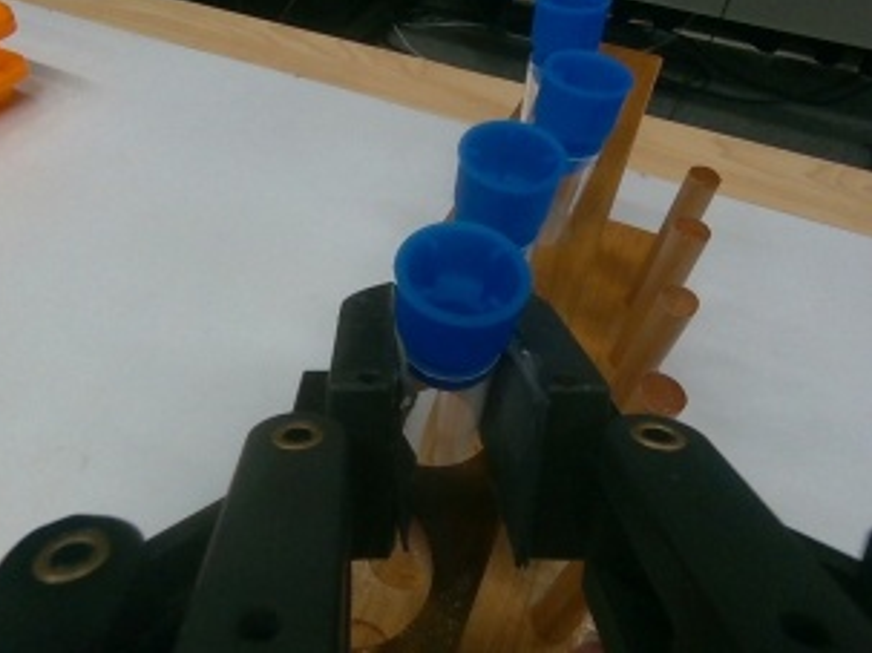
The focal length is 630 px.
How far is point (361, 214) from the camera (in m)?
0.28
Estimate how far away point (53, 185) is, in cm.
29.1
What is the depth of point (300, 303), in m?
0.24
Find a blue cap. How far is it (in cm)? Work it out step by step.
Position in the image: (461, 297)
Endpoints: (395, 306), (522, 306)
Apparent span = 522 - 395 = 127 px
True span ≈ 1.5 cm
Depth = focal length * true span / apparent span = 630 * 1.5 / 127 = 7.4 cm
